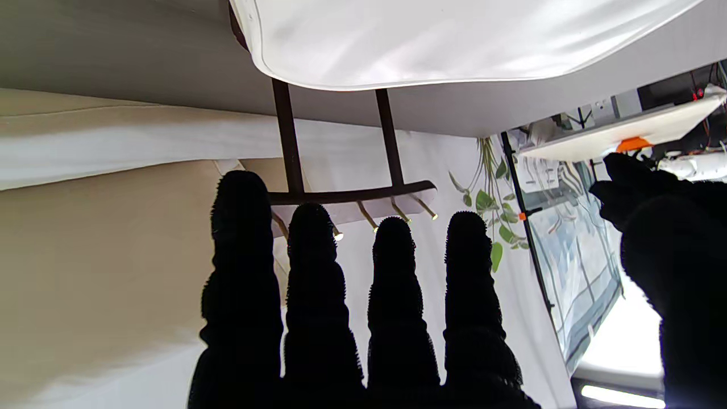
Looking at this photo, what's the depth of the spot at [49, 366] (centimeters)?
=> It's roughly 30.2 centimeters from the lens.
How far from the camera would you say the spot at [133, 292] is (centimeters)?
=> Depth: 34.9 centimeters.
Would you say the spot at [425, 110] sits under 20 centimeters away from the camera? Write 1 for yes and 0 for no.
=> 0
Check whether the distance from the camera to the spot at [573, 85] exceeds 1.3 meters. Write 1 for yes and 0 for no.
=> 0
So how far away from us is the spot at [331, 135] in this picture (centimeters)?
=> That's 61.4 centimeters.
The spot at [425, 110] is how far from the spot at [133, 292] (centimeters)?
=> approx 52.7 centimeters
